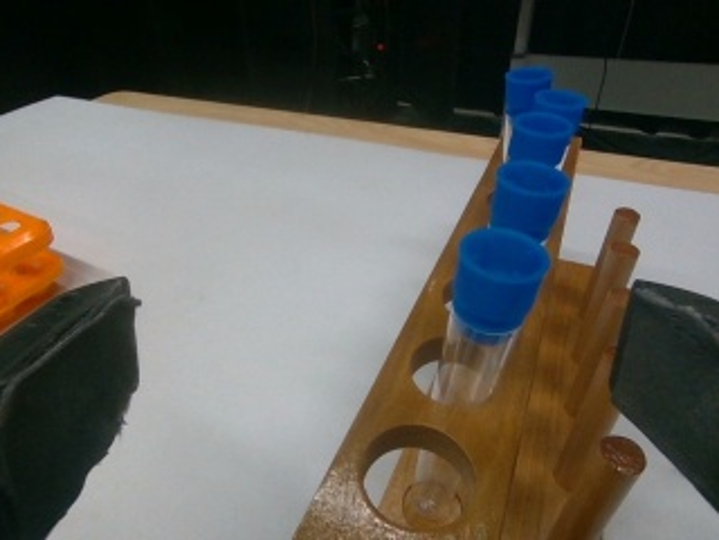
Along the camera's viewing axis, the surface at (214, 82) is 160 centimetres out.
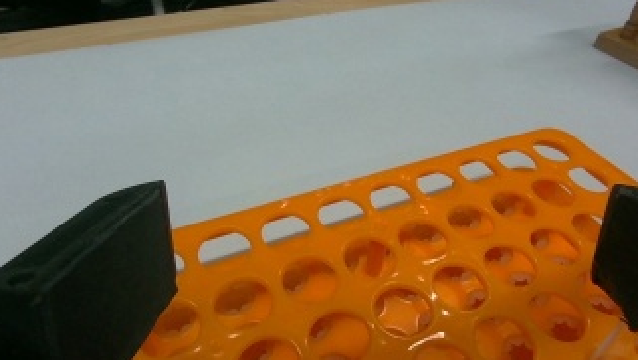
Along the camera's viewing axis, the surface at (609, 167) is 19 centimetres out.
